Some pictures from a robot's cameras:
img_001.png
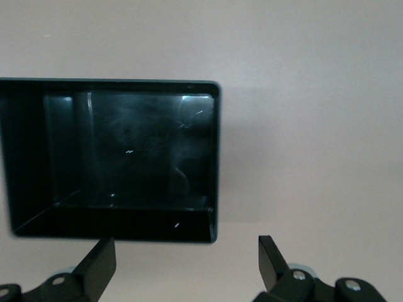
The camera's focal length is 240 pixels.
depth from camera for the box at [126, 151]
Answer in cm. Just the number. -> 44.7
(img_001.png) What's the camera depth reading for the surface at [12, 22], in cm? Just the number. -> 40.9
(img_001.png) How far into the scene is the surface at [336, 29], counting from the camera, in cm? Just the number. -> 40.0
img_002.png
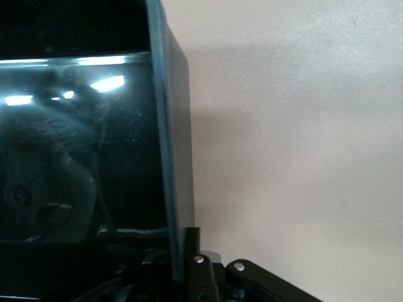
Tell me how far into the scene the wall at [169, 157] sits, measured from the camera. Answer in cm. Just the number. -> 9.1
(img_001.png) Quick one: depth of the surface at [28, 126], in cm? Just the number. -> 40.1
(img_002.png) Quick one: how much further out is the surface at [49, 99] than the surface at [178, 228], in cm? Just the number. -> 9.6
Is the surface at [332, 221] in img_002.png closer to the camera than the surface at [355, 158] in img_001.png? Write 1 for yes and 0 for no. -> 1
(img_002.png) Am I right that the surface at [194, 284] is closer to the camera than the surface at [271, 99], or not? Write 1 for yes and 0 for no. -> 1
